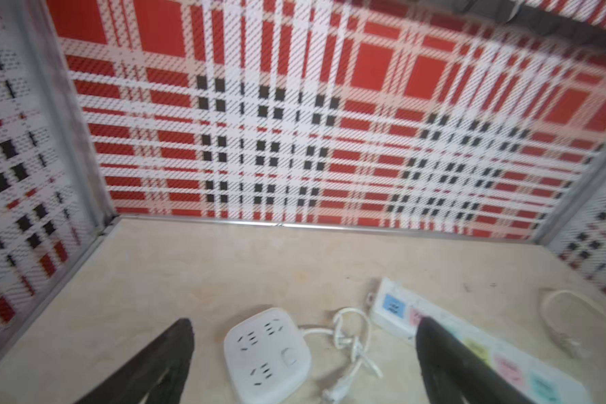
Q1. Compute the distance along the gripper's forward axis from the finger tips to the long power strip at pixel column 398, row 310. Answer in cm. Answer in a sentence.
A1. Along where the gripper points, the separation between its tips and the long power strip at pixel column 398, row 310 is 20.1 centimetres.

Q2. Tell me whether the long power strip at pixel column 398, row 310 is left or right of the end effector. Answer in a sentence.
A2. With respect to the fingers, the long power strip at pixel column 398, row 310 is located on the right.

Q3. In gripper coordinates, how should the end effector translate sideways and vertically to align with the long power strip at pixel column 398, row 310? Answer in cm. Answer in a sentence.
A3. To center the long power strip at pixel column 398, row 310 on the tool axis, the gripper moves 15.8 centimetres to the right and 23.6 centimetres down.

